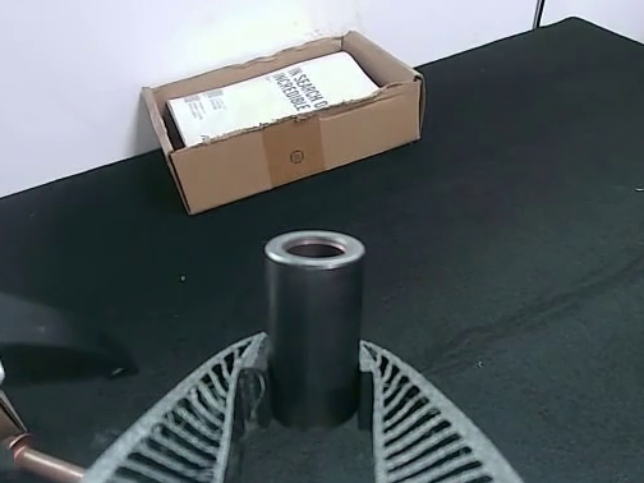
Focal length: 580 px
The z-distance from the camera to the spot at (x=515, y=10) is 560 mm.
Of the two, the spot at (x=224, y=40) and the spot at (x=251, y=288), the one nearest the camera is the spot at (x=251, y=288).
The z-distance from the camera to the spot at (x=533, y=153) is 396 mm.
